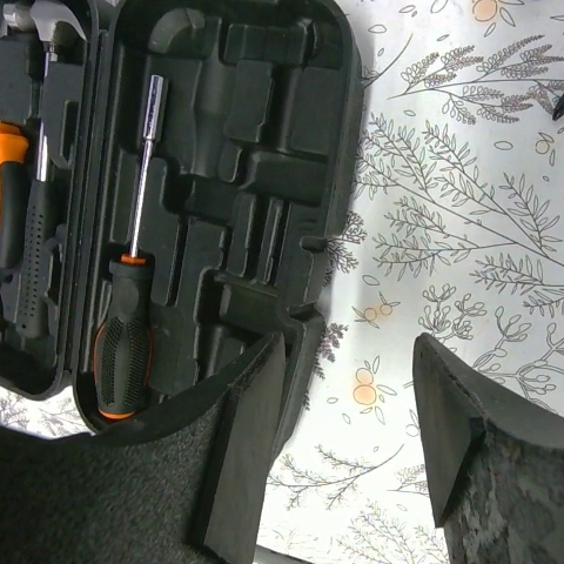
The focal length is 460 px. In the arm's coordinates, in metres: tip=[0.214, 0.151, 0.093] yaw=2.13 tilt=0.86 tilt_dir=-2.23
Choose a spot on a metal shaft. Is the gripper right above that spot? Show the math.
Metal shaft: at (159, 87)
Spot straight below the gripper: (414, 311)
Offset right in the picture ≈ -0.133 m
Offset up in the picture ≈ 0.119 m
Picture right, in the arm's axes = (cos(yaw), sin(yaw)) = (cos(2.13), sin(2.13)) = (-0.531, 0.848)
Picture up, in the arm's axes = (-sin(yaw), cos(yaw)) = (-0.848, -0.531)
Move = offset right × picture right + offset up × picture up = -0.133 × (-0.531, 0.848) + 0.119 × (-0.848, -0.531) = (-0.030, -0.176) m
Goal = tip + move = (0.214, 0.151) + (-0.030, -0.176) = (0.184, -0.025) m
Distance to move = √((-0.030)² + (-0.176)²) = 0.179 m
Lined up (within 0.02 m)? 0.179 ≥ 0.02, so no
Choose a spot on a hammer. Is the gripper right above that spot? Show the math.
Hammer: at (54, 20)
Spot straight below the gripper: (414, 311)
Offset right in the picture ≈ -0.205 m
Offset up in the picture ≈ 0.164 m
Picture right, in the arm's axes = (cos(yaw), sin(yaw)) = (cos(2.13), sin(2.13)) = (-0.531, 0.848)
Picture up, in the arm's axes = (-sin(yaw), cos(yaw)) = (-0.848, -0.531)
Move = offset right × picture right + offset up × picture up = -0.205 × (-0.531, 0.848) + 0.164 × (-0.848, -0.531) = (-0.030, -0.261) m
Goal = tip + move = (0.214, 0.151) + (-0.030, -0.261) = (0.184, -0.110) m
Distance to move = √((-0.030)² + (-0.261)²) = 0.263 m
Lined up (within 0.02 m)? 0.263 ≥ 0.02, so no
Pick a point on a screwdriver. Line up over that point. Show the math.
Screwdriver: at (125, 335)
Spot straight below the gripper: (414, 311)
Offset right in the picture ≈ -0.158 m
Offset up in the picture ≈ -0.017 m
Picture right, in the arm's axes = (cos(yaw), sin(yaw)) = (cos(2.13), sin(2.13)) = (-0.531, 0.848)
Picture up, in the arm's axes = (-sin(yaw), cos(yaw)) = (-0.848, -0.531)
Move = offset right × picture right + offset up × picture up = -0.158 × (-0.531, 0.848) + (-0.017) × (-0.848, -0.531) = (0.098, -0.125) m
Goal = tip + move = (0.214, 0.151) + (0.098, -0.125) = (0.312, 0.026) m
Distance to move = √(0.098² + (-0.125)²) = 0.159 m
Lined up to begin with (within 0.02 m)? 0.159 ≥ 0.02, so no
